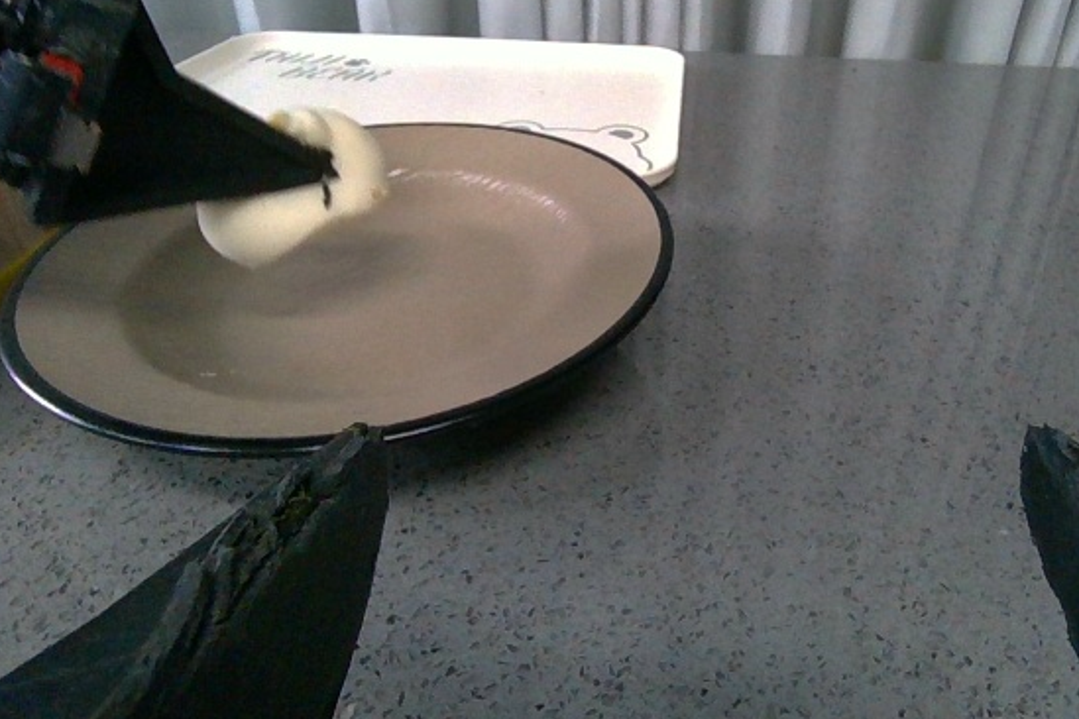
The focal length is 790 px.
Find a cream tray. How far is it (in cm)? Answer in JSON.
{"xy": [466, 75], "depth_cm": 63.1}
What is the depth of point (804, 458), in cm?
26.1
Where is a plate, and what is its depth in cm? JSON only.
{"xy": [486, 303], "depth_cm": 30.6}
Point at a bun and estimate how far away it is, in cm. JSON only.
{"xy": [270, 215], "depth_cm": 26.8}
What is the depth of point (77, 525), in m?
0.23
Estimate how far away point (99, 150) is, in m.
0.22
